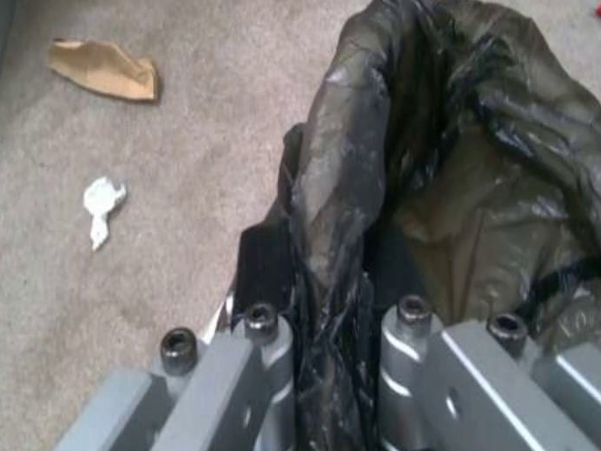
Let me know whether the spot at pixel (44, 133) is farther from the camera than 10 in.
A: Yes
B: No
A
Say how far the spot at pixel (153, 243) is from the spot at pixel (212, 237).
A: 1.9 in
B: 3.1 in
B
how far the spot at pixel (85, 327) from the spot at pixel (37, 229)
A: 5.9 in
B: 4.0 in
A
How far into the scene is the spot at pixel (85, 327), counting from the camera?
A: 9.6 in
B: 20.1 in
B
